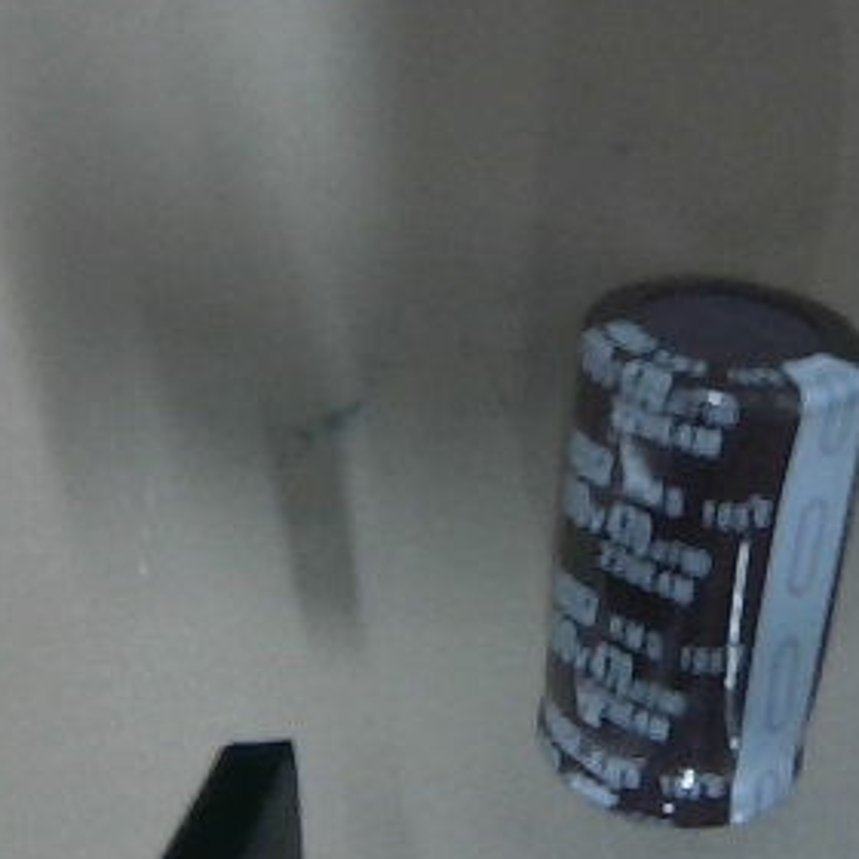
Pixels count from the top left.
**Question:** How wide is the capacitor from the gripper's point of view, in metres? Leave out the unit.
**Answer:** 0.029

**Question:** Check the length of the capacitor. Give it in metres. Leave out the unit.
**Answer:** 0.057

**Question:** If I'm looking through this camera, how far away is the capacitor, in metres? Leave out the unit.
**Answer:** 0.136

